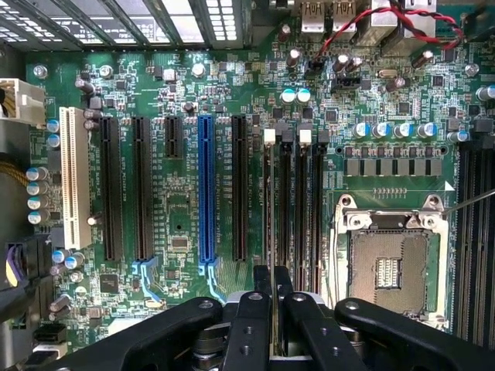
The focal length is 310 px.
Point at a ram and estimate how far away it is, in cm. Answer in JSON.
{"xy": [270, 201], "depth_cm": 18.9}
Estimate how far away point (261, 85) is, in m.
0.191
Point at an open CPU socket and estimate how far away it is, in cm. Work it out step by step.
Location: (386, 262)
Endpoints: (329, 254), (447, 261)
Apparent size = √((447 − 329)² + (261 − 254)²) = 118 px
True size ≈ 7.7 cm
Distance = focal length × true size / apparent size = 310 × 7.7 / 118 = 20.2 cm
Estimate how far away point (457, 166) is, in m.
0.192
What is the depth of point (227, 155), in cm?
19.4
